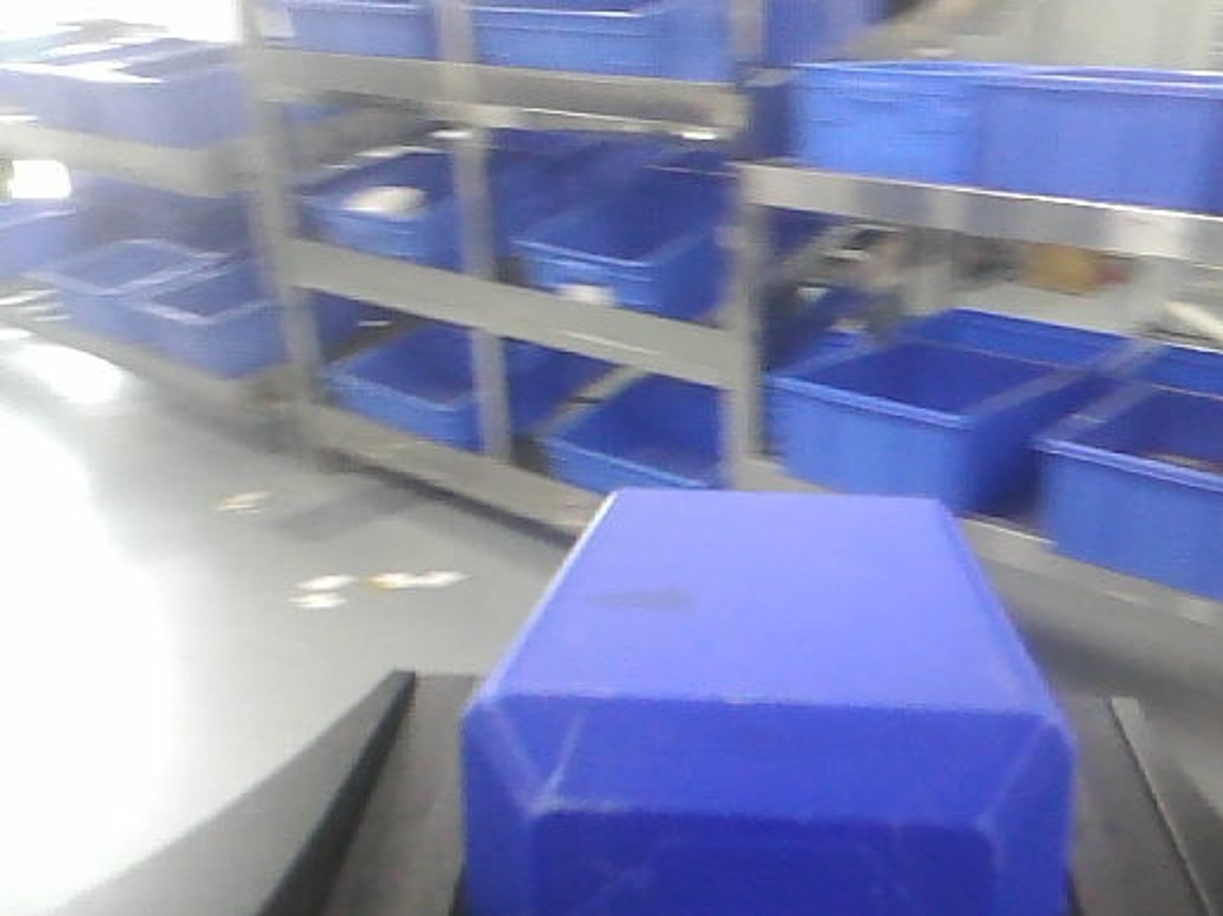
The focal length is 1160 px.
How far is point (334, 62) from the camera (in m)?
2.154
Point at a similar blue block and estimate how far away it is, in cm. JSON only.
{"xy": [768, 789], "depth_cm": 7.8}
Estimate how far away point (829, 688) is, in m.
0.084
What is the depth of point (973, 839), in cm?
7.6
